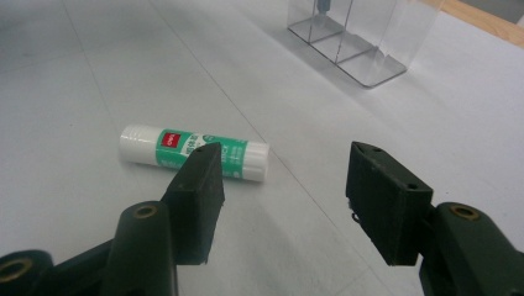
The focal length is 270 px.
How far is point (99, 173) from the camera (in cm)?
18.2
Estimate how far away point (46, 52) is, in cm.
26.5
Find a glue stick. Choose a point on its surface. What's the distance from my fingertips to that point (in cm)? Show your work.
Where the fingertips would meet: at (282, 168), depth: about 11.2 cm
Glue stick: at (155, 146), depth: about 16.8 cm
Ahead = object depth - fingertip depth = 16.8 - 11.2 = 5.6 cm
Right of the fingertips: about -7.5 cm
Down from the fingertips: about -1.0 cm
Straight-line distance = sqrt(ahead^2 + right^2 + down^2) = sqrt(5.6^2 + (-7.5)^2 + (-1.0)^2) = 9.4 cm
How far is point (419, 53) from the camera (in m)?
0.274
